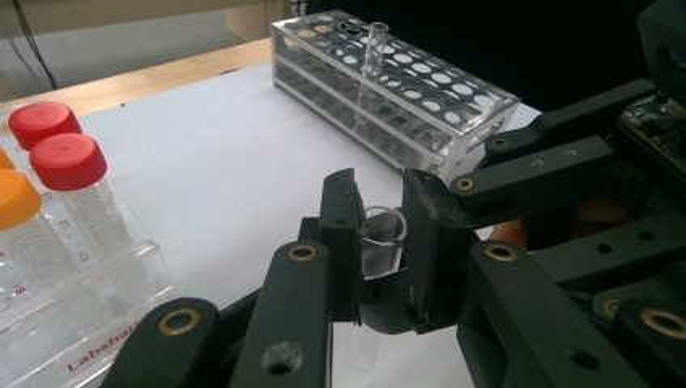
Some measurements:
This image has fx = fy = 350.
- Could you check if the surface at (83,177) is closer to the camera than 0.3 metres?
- Yes.
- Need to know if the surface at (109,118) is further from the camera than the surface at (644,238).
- Yes.
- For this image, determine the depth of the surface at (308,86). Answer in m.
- ~0.387 metres.
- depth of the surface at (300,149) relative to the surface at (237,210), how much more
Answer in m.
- ~0.065 metres.
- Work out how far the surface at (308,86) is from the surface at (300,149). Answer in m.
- ~0.087 metres.
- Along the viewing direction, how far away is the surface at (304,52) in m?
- ~0.374 metres.
